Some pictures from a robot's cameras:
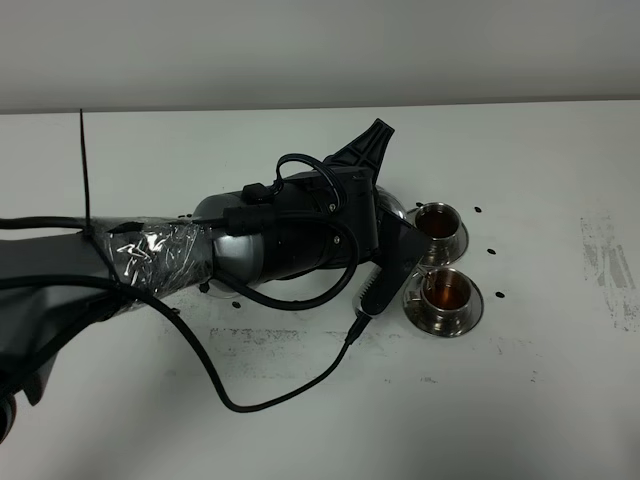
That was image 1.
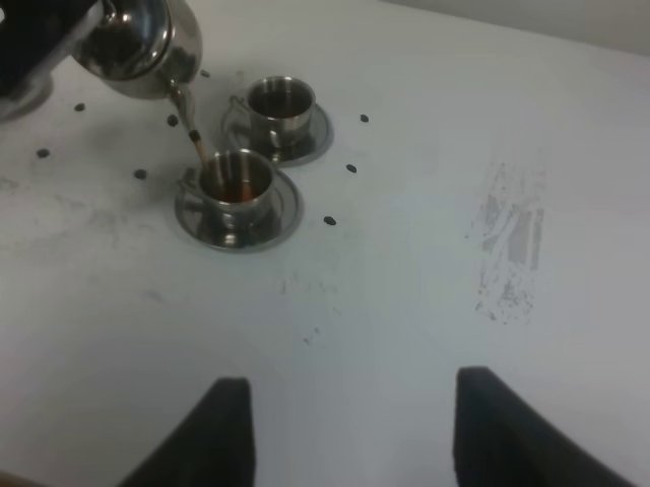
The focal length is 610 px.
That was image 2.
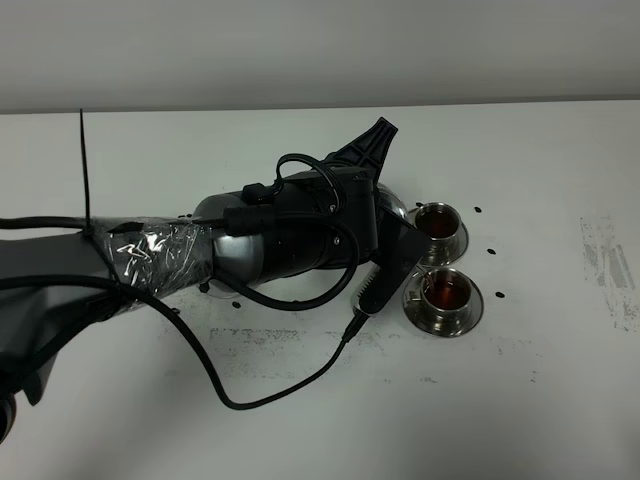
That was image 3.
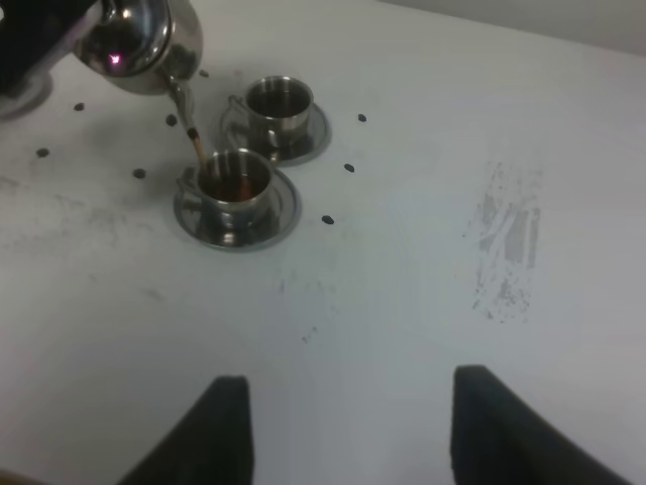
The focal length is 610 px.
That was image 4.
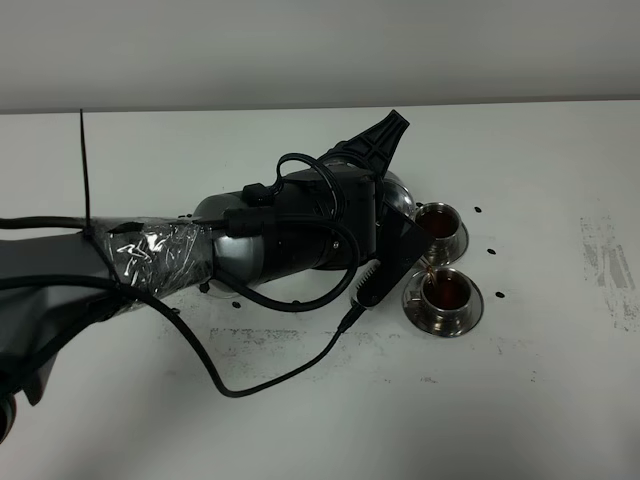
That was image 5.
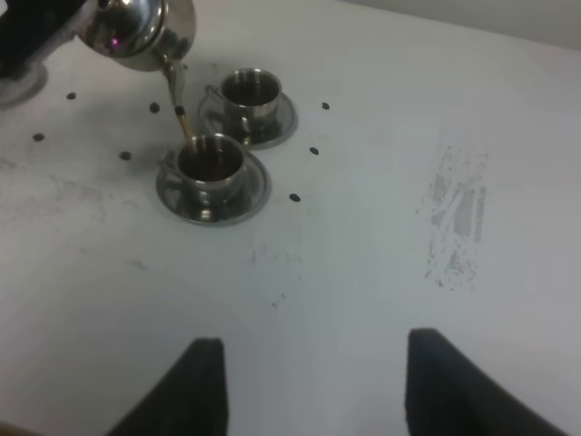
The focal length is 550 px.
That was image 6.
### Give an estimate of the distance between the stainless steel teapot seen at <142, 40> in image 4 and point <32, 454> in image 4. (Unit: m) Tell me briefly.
Just about 0.311 m.

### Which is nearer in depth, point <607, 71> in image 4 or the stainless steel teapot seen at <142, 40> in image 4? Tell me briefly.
The stainless steel teapot seen at <142, 40> in image 4 is nearer the lens.

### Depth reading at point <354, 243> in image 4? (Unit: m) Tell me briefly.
It's 0.463 m away.

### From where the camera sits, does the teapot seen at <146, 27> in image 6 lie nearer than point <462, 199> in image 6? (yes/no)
yes

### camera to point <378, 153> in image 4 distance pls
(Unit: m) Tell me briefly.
It's roughly 0.536 m from the lens.

